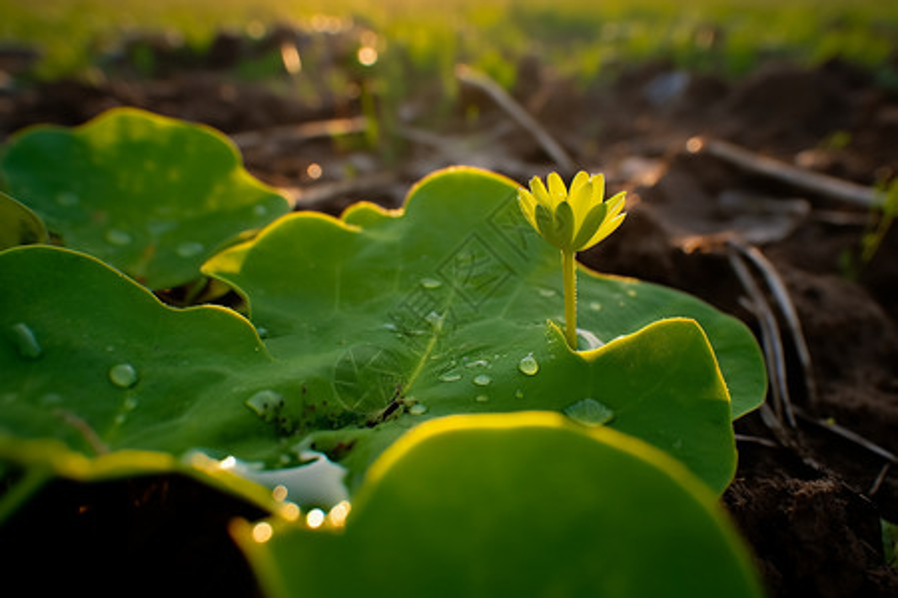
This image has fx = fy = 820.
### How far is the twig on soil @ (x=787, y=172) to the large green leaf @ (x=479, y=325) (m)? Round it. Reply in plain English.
The 3D distance between the twig on soil @ (x=787, y=172) and the large green leaf @ (x=479, y=325) comes to 0.29 meters.

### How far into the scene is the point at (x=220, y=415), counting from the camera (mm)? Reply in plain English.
The distance between the lens and the point at (x=220, y=415) is 170 millimeters.

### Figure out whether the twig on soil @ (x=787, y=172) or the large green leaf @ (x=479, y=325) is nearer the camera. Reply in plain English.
The large green leaf @ (x=479, y=325) and the twig on soil @ (x=787, y=172) differ in depth, and the closer of them is the large green leaf.

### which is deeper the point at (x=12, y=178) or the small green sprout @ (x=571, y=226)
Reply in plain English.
Of the pair the point at (x=12, y=178) and the small green sprout @ (x=571, y=226), the one farther out is the point at (x=12, y=178).

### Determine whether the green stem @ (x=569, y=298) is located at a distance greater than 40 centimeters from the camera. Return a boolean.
false

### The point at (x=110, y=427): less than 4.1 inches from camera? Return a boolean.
false

